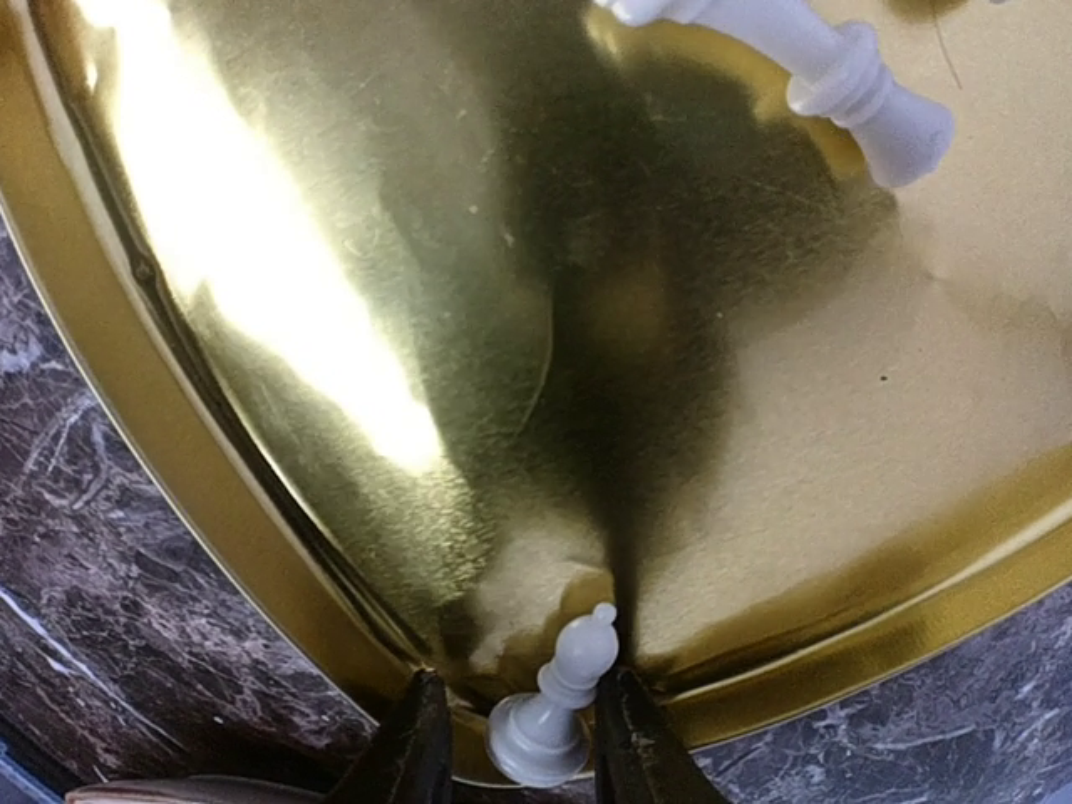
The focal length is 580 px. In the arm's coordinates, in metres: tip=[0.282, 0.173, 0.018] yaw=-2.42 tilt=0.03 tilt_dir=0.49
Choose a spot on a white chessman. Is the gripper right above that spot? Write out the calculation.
White chessman: pixel (538, 736)
Going straight down, the gripper lands at: (522, 694)
Gap right in the image ≈ 0.002 m
Gap up in the image ≈ -0.002 m
Image right, in the arm's axes = (cos(yaw), sin(yaw)) = (cos(-2.42), sin(-2.42)) = (-0.751, -0.661)
Image up, in the arm's axes = (-sin(yaw), cos(yaw)) = (0.661, -0.751)
Move = gap right × image right + gap up × image up = 0.002 × (-0.751, -0.661) + (-0.002) × (0.661, -0.751) = (-0.003, 0.000) m
Goal = tip + move = (0.282, 0.173) + (-0.003, 0.000) = (0.279, 0.173) m
Distance to move = √((-0.003)² + 0.000²) = 0.003 m
Lined up (within 0.02 m)? 0.003 < 0.02, so yes
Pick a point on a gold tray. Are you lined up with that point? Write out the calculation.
Gold tray: pixel (489, 317)
Going straight down, the gripper lands at: (522, 694)
Gap right in the image ≈ -0.003 m
Gap up in the image ≈ 0.066 m
Image right, in the arm's axes = (cos(yaw), sin(yaw)) = (cos(-2.42), sin(-2.42)) = (-0.751, -0.661)
Image up, in the arm's axes = (-sin(yaw), cos(yaw)) = (0.661, -0.751)
Move = gap right × image right + gap up × image up = -0.003 × (-0.751, -0.661) + 0.066 × (0.661, -0.751) = (0.046, -0.048) m
Goal = tip + move = (0.282, 0.173) + (0.046, -0.048) = (0.328, 0.125) m
Distance to move = √(0.046² + (-0.048)²) = 0.066 m
Lined up (within 0.02 m)? 0.066 ≥ 0.02, so no
